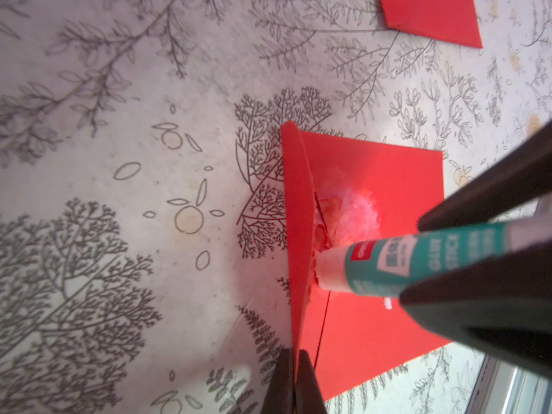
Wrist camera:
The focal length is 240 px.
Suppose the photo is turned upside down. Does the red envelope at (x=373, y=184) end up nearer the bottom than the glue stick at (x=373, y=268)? yes
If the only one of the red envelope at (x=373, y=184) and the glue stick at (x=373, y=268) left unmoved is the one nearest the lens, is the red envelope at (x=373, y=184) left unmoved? no
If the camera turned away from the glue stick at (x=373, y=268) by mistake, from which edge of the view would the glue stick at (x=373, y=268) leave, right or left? right
